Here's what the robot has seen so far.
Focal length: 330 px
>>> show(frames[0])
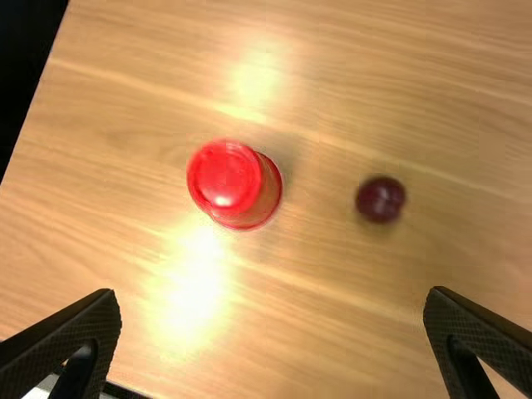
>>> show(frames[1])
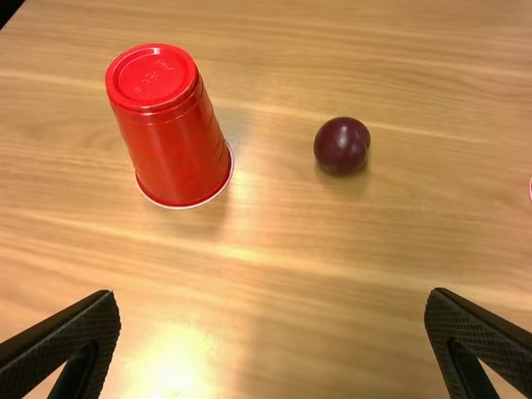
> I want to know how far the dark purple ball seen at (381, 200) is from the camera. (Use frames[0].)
About 32.1 centimetres
